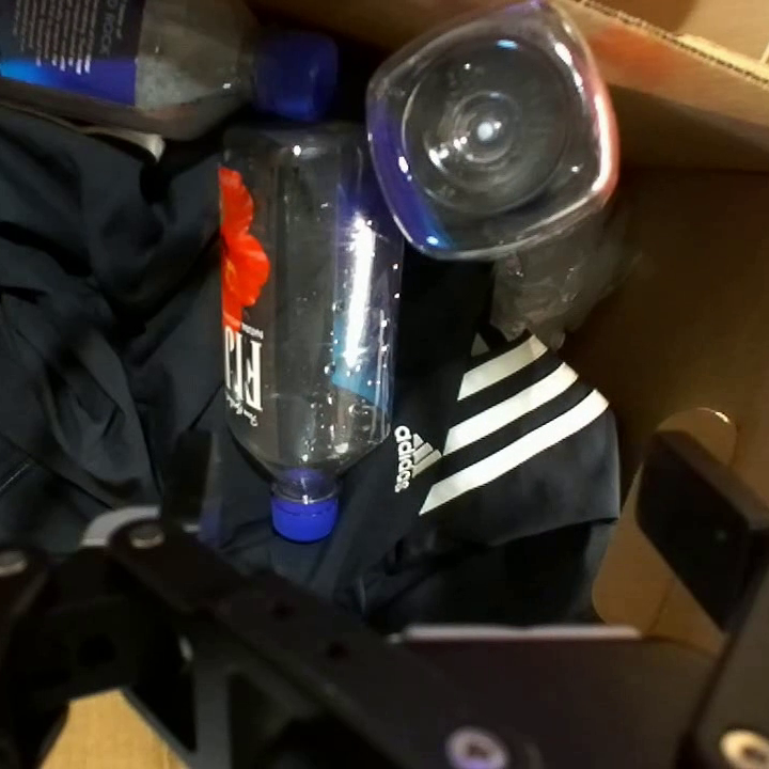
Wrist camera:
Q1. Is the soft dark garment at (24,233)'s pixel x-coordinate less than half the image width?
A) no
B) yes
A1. B

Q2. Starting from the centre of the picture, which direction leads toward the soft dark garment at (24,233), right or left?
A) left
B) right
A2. A

